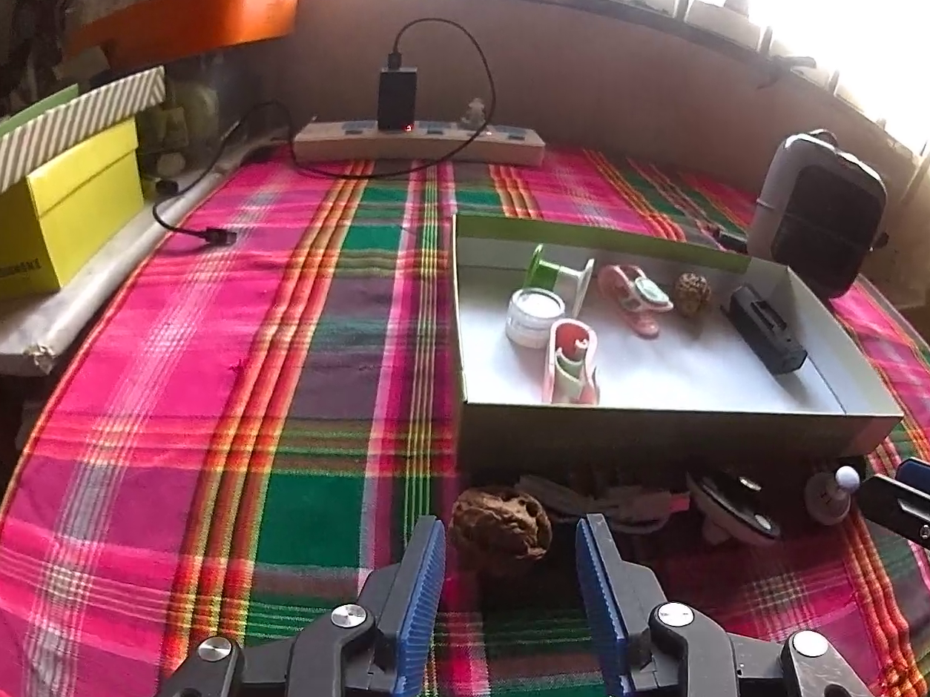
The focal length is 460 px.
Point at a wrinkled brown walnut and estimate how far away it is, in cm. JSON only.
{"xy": [499, 528], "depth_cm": 12.8}
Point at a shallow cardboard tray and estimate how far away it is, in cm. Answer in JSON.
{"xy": [696, 371], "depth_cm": 22.8}
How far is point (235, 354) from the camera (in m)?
0.188
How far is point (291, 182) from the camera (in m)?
0.336
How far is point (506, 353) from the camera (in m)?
0.212
